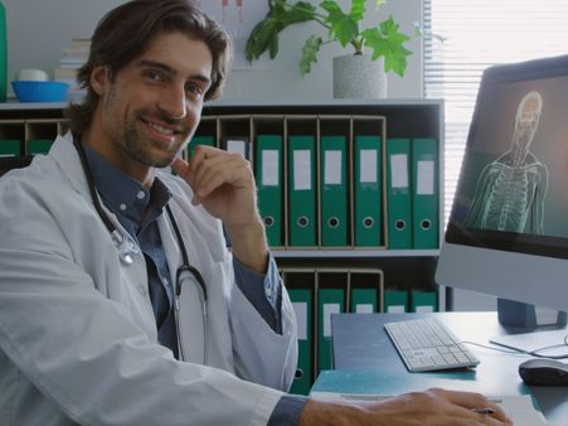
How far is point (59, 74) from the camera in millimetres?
2480

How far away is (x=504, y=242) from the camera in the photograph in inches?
51.7

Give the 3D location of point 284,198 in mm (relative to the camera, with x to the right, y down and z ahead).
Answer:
(0, -46, 2247)

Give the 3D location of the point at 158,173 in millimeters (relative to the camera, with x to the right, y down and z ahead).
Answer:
(-257, -81, 1436)

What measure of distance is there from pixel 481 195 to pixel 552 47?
1585 millimetres

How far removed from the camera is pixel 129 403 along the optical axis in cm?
80

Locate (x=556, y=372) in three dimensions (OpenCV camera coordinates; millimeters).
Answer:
(407, 239, 1037)

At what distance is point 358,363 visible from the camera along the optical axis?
1166 mm

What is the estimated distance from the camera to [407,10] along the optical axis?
2613 mm

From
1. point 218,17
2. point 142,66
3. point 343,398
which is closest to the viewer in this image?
point 343,398

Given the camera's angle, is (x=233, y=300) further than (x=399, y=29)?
No

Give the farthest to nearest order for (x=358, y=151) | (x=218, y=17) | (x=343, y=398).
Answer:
(x=218, y=17) → (x=358, y=151) → (x=343, y=398)

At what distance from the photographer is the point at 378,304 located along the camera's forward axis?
2.25 meters

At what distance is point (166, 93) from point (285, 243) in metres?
1.03

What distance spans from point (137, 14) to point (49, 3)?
5.13ft

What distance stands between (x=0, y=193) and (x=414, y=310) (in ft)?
5.02

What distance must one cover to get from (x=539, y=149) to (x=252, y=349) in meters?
0.64

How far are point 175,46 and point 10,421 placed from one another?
689mm

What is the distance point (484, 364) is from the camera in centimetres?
116

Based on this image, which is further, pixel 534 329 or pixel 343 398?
pixel 534 329

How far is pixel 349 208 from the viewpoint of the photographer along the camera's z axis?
2251mm

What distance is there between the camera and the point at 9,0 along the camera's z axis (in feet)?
8.71

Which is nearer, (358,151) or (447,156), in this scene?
(358,151)
